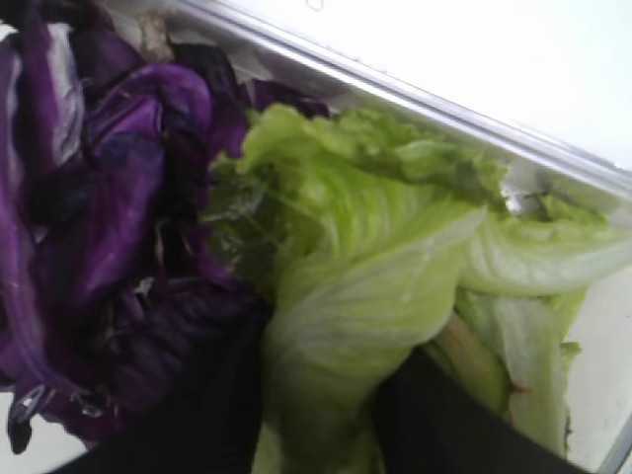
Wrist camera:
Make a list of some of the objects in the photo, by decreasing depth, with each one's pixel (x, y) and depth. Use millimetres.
1. clear plastic container: [544, 85]; 140 mm
2. purple cabbage leaf: [260, 95]; 136 mm
3. purple cabbage leaf: [230, 123]; 135 mm

